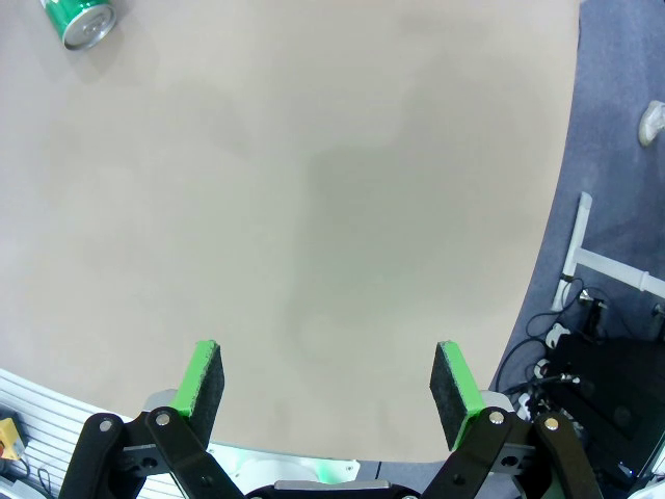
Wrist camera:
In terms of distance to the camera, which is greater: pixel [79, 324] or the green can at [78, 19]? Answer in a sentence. Between pixel [79, 324] and the green can at [78, 19], the more distant from the lens is pixel [79, 324].
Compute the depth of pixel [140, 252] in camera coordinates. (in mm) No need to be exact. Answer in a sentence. Along the camera's viewing axis, pixel [140, 252] is 294 mm out.
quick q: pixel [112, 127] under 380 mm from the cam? yes
